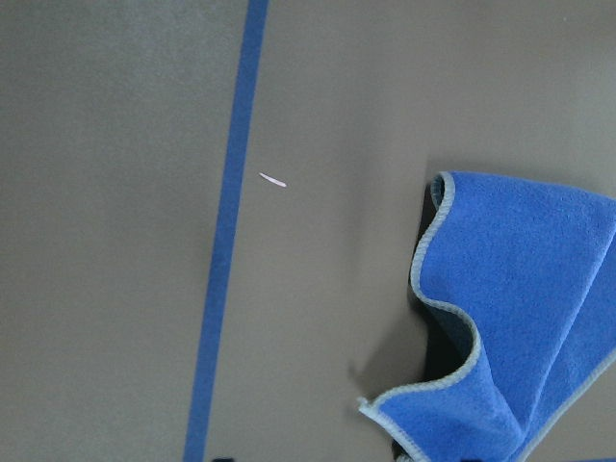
Which object, the spot at (350,272) or the spot at (171,262), has more distance to the camera?
spot at (350,272)
I want to know how far the spot at (346,303) is from the spot at (323,393). Give it in cm. Just the number.
5.1
Is the spot at (323,393) less than 52 cm out from the lens?
Yes
Which is further off, the spot at (346,303) or the spot at (147,70)?
spot at (346,303)
So how far away from us is the spot at (548,267) in this picture, in cm? Just the number.
27.2
What's the range from the camera to the spot at (474,164), in cm? Just the number.
27.8
